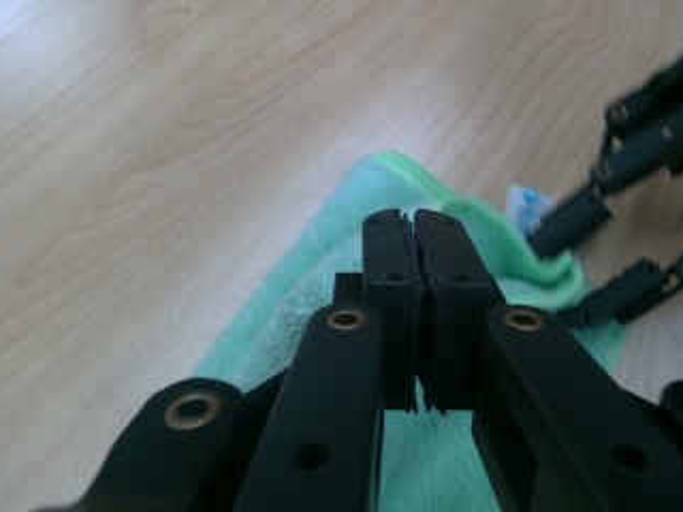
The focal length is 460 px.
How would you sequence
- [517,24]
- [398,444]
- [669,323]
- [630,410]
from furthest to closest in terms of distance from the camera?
[517,24], [669,323], [398,444], [630,410]

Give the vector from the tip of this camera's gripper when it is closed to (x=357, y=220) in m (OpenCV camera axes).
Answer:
(-0.007, -0.009, 0.078)

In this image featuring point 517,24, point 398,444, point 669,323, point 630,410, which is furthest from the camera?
point 517,24

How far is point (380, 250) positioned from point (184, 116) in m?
0.161

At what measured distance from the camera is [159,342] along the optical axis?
0.185 m

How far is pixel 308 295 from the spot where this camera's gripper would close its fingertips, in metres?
0.070

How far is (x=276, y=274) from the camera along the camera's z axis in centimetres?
19.1

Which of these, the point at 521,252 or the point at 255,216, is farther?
the point at 255,216

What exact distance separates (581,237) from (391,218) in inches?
3.73

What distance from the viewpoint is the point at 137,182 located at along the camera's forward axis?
209 millimetres

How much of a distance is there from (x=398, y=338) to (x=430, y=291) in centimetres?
1.1

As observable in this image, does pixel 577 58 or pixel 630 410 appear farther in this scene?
pixel 577 58

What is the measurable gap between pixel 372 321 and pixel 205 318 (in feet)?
0.415

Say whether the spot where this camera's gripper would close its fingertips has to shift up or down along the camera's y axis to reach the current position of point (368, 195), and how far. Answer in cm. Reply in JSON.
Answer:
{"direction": "up", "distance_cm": 2.0}

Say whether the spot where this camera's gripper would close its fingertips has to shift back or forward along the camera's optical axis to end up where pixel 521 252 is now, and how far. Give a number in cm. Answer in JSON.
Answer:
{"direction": "forward", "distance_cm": 6.7}

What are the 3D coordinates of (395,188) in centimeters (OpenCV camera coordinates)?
(2.2, -2.7, 18.3)

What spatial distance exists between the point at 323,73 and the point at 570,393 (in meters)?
0.210

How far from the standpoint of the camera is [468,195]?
211mm

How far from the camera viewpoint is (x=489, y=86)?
0.234m

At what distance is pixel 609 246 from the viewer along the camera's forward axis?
0.669ft

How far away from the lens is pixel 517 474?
66 millimetres

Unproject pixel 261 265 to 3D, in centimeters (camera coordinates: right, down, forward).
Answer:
(-3.3, 0.4, 19.7)

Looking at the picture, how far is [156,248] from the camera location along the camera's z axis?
0.199 m

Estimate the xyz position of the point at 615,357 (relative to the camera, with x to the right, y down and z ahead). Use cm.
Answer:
(11.5, 4.2, 18.4)

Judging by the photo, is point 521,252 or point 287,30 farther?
point 287,30

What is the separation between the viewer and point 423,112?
8.93 inches

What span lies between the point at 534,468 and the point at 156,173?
194mm
